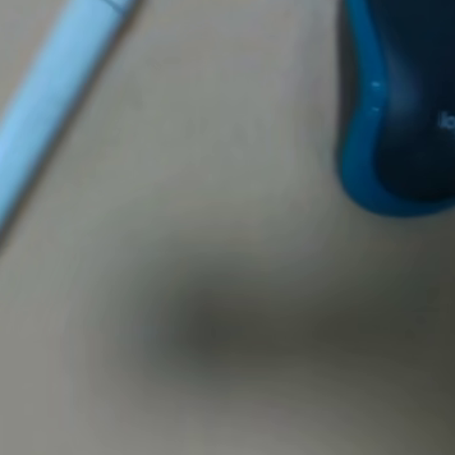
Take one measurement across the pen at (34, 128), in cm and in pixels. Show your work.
True size ≈ 1.8 cm
Edges: (5, 111), (56, 141)
Size in pixels = √((56 − 5)² + (141 − 111)²) = 59 px
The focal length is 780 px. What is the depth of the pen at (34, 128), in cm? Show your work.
Depth = focal length × true size / size in pixels = 780 × 1.8 / 59 = 23.8 cm
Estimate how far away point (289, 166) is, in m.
0.271
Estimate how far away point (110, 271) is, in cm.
26.3
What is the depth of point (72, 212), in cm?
25.8
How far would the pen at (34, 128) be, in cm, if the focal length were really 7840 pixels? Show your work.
Depth = focal length × true size / size in pixels = 7840 × 1.8 / 59 = 239.2 cm
